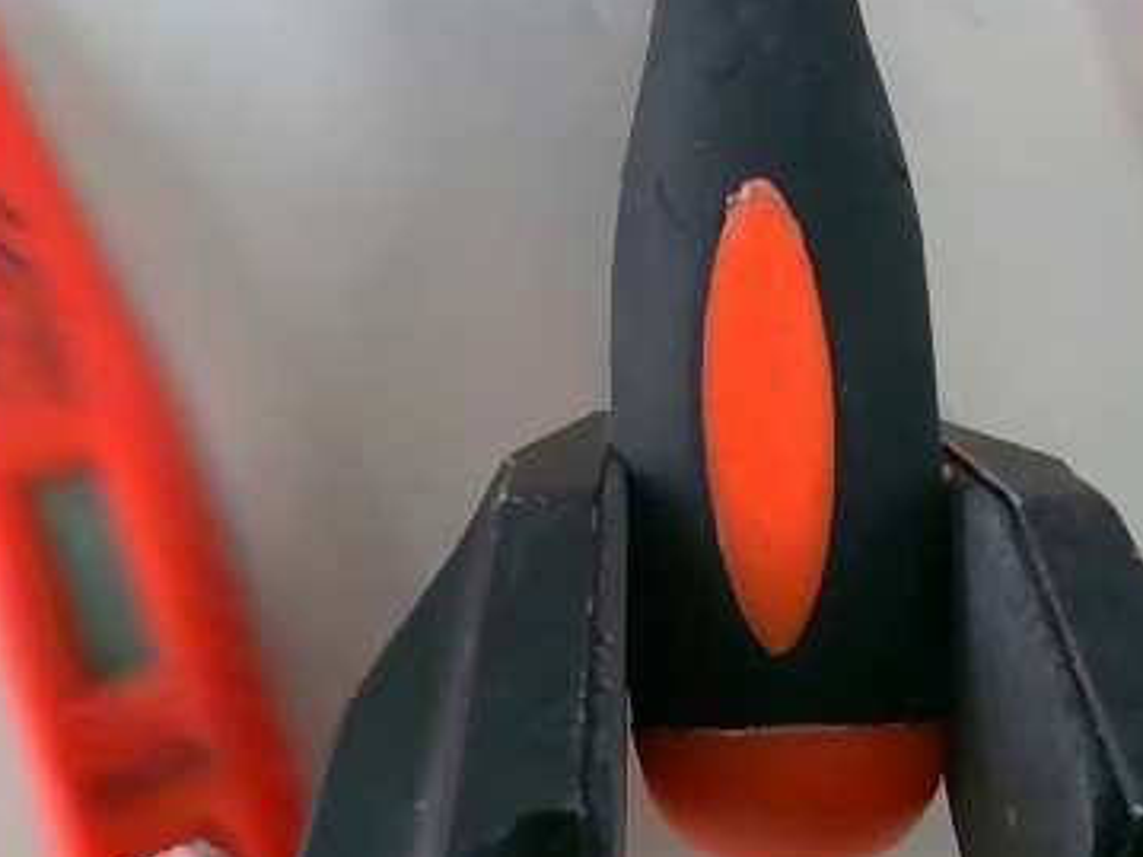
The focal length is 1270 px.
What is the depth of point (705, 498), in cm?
7.9
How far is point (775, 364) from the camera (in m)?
0.079
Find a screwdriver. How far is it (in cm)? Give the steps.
Position in the image: (772, 297)
Edge pixels: (615, 259), (917, 237)
Size in pixels = sqrt((917 - 615)**2 + (259 - 237)**2) = 303 px
Physical size ~ 2.0 cm
Distance from the camera = focal length * physical size / size in pixels = 1270 * 2.0 / 303 = 8.4 cm
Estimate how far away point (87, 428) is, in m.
0.093
